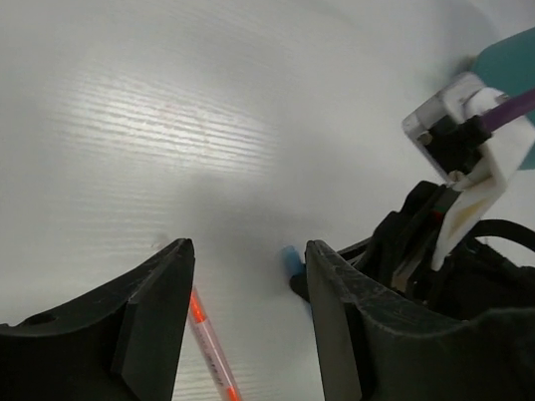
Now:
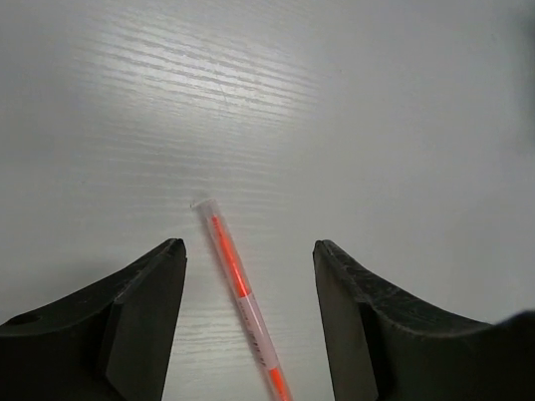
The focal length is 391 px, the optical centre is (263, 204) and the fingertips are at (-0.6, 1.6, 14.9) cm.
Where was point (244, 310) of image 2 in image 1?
[201, 335]
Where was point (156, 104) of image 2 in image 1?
[121, 162]
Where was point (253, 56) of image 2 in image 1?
[202, 120]
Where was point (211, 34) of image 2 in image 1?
[166, 105]
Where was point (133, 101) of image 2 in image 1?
[102, 161]
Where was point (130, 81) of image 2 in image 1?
[99, 145]
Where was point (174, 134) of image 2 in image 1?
[137, 186]
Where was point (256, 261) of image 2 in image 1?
[210, 292]
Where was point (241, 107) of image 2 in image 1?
[193, 162]
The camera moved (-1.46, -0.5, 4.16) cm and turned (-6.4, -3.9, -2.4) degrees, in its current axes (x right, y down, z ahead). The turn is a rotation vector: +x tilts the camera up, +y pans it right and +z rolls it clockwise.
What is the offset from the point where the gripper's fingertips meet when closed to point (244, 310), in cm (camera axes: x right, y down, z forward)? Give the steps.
Same point in image 1: (201, 335)
Lens distortion: small
With the camera's turn undone = (201, 335) rotated by (6.4, 3.9, 2.4) degrees = (225, 285)
Parallax in y = 285 - 310 = -25 px
Pixels from centre = 285 - 204 = 81 px
Depth = (focal length · move down - pixels from centre · move ahead) / parallax = (391 · (-0.5) - 81 · 4.16) / (-25) = (-195.5 - 336.96) / (-25) = -532.46 / (-25) = 21.3 cm
Right of the camera = (x - centre x) · depth / focal length = (244 - 263) · 21.3 / 391 = -1.0 cm
Down from the camera = (y - centre y) · depth / focal length = (310 - 204) · 21.3 / 391 = 5.8 cm
From the fingertips = (right, down, depth) - fingertips = (-1.0, 5.8, 21.3) - (-0.6, 1.6, 14.9) = (-0.4, 4.2, 6.4) cm
Would closing now pinch that exact spot? no
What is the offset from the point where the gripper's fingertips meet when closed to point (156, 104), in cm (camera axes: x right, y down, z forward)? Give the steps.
Same point in image 1: (121, 162)
Lens distortion: small
With the camera's turn undone = (121, 162) rotated by (6.4, 3.9, 2.4) degrees = (151, 113)
Parallax in y = 113 - 104 = 9 px, too small to triangulate
Depth ≈ 18.3 cm
Right of the camera = (x - centre x) · depth / focal length = (156 - 263) · 18.3 / 391 = -5.0 cm
Down from the camera = (y - centre y) · depth / focal length = (104 - 204) · 18.3 / 391 = -4.7 cm
From the fingertips = (right, down, depth) - fingertips = (-5.0, -4.7, 18.3) - (-0.6, 1.6, 14.9) = (-4.4, -6.3, 3.4) cm
Would closing now pinch that exact spot? no
